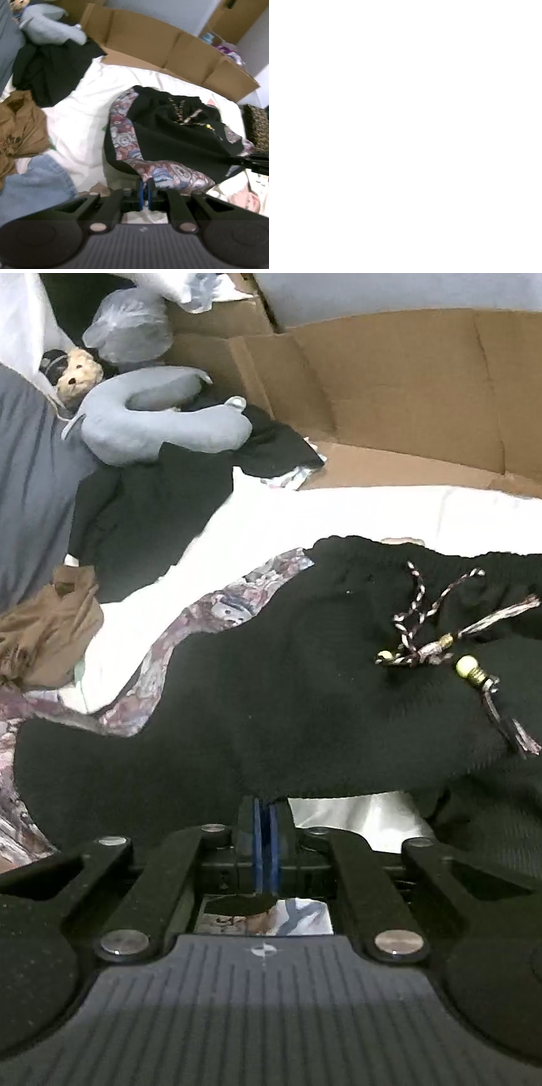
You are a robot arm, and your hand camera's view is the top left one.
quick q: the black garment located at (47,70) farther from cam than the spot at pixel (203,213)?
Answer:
yes
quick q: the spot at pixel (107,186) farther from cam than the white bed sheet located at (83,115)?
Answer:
no
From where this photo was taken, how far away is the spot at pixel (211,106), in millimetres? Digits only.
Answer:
513
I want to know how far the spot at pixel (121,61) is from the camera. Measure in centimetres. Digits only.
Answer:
58.9
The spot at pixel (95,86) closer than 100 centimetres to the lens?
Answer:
yes
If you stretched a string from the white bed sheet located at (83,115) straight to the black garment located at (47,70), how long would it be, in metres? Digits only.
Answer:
0.177
